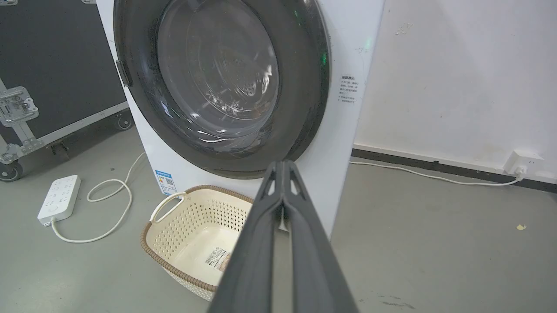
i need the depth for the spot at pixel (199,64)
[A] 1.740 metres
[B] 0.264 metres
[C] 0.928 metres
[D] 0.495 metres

D

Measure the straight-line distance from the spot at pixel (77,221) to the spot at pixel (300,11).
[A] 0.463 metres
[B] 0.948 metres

B

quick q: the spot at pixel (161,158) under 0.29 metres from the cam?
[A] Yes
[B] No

B

